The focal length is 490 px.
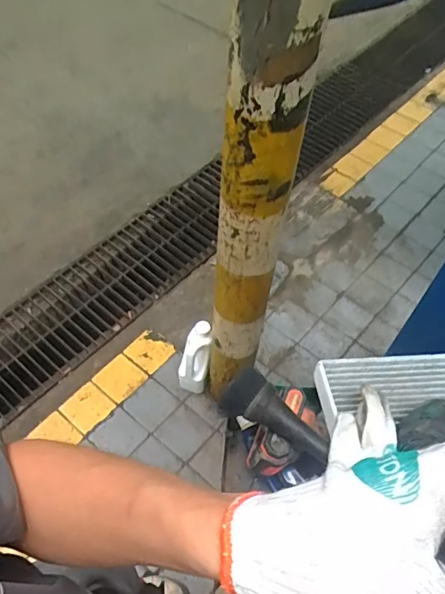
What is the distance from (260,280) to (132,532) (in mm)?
909

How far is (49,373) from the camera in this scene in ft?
5.921

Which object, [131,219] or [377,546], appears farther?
[131,219]

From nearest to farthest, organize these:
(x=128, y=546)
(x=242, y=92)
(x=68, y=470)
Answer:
1. (x=128, y=546)
2. (x=68, y=470)
3. (x=242, y=92)

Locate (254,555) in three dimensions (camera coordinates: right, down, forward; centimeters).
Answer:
(1.5, 12.2, 22.0)

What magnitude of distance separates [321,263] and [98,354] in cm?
100.3

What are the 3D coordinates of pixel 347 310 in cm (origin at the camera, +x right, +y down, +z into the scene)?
(49.0, 5.9, 195.1)

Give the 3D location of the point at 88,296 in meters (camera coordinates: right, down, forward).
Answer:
(-0.568, -0.001, 2.055)

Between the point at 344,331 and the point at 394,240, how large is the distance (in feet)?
2.005

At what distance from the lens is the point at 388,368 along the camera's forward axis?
2.164 ft

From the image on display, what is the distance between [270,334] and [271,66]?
1271 mm

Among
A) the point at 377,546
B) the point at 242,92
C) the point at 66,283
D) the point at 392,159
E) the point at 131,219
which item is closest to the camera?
the point at 377,546

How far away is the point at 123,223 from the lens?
2265mm

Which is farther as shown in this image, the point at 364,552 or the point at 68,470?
the point at 68,470

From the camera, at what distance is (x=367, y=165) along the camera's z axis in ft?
8.803

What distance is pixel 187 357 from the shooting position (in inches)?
61.71

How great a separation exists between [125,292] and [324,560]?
6.372 ft

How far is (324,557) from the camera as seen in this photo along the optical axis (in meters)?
0.205

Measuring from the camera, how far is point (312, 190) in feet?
8.135

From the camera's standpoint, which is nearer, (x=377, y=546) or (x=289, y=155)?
(x=377, y=546)

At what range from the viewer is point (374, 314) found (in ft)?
6.603

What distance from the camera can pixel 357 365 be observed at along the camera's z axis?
2.143ft

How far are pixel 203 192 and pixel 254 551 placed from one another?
2.323m
